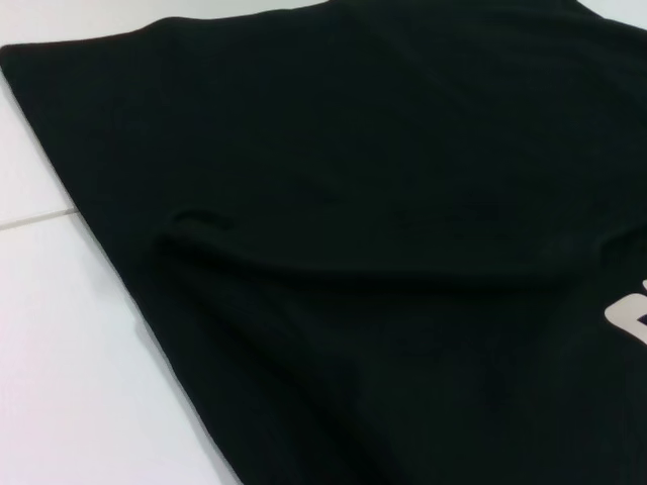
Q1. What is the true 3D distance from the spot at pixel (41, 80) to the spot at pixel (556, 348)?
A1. Around 34cm

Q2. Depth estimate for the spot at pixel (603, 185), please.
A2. Around 39cm

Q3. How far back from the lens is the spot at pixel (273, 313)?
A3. Around 27cm

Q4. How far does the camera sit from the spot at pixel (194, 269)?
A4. Around 29cm

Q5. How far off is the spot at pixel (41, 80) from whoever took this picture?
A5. Around 39cm

